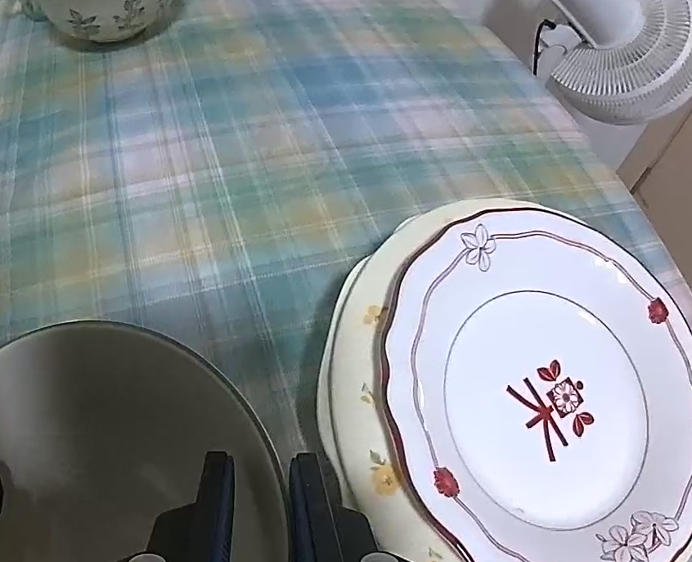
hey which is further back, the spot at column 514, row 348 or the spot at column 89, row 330 spot at column 514, row 348
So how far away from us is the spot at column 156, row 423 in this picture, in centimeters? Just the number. 12.9
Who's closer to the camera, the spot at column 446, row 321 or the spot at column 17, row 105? spot at column 446, row 321
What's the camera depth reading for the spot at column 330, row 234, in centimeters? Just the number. 27.5
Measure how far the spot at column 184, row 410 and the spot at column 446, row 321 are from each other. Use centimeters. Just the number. 12.4
